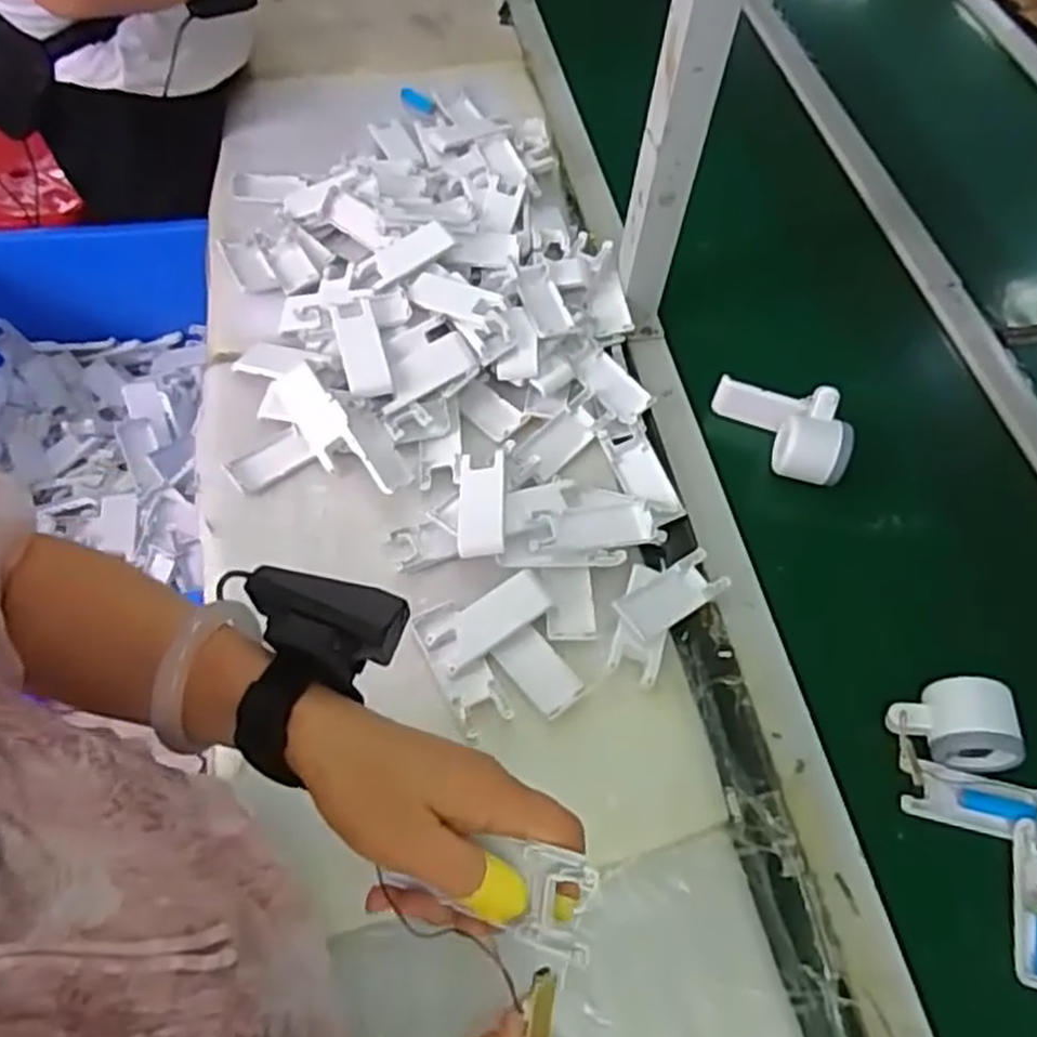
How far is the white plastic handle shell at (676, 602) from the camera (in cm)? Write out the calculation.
Edge pixels: (621, 625), (704, 553)
Actual size ≈ 8.8 cm
Size in pixels = √((704 - 621)² + (625 - 553)²) = 110 px
Focal length ≈ 810 px
Depth = focal length × actual size / size in pixels = 810 × 8.8 / 110 = 64.8 cm
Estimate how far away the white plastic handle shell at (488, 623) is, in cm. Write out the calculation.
Edge pixels: (430, 661), (542, 587)
Actual size ≈ 10.5 cm
Size in pixels = √((542 - 430)² + (661 - 587)²) = 134 px
Depth = focal length × actual size / size in pixels = 810 × 10.5 / 134 = 63.5 cm
